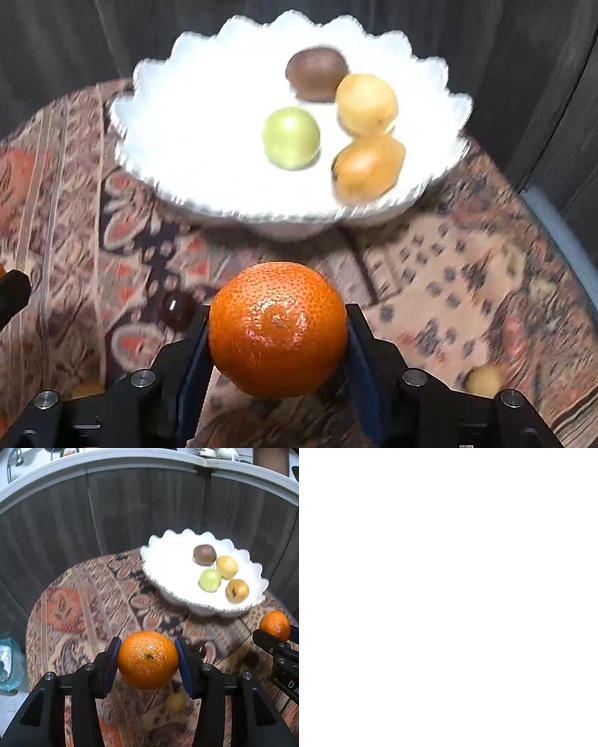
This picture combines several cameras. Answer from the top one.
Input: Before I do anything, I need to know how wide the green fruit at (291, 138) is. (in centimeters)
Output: 4.4 centimeters
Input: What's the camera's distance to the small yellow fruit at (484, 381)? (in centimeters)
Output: 15.1 centimeters
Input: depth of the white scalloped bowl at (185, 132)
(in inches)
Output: 11.4 inches
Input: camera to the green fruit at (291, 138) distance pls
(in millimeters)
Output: 245 millimeters
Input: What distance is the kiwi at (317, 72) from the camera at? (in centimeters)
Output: 28.9 centimeters
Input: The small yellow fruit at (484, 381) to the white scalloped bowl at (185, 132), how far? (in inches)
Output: 11.7 inches
